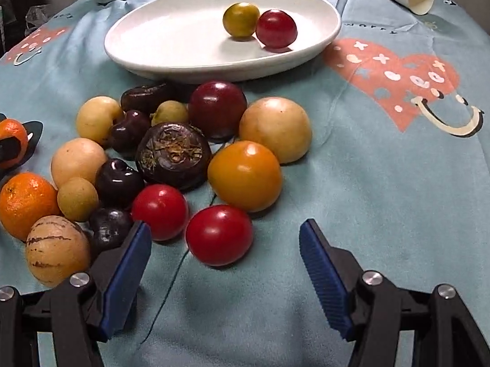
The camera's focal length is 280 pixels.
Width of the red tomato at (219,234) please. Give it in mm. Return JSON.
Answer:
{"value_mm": 32}
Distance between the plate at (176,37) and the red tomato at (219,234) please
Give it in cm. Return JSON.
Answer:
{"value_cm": 25.4}
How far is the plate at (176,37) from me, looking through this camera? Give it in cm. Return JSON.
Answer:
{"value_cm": 29.9}
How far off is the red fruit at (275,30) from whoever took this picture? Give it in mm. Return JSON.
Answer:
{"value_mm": 231}
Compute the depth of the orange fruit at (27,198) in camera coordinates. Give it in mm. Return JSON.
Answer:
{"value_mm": 136}
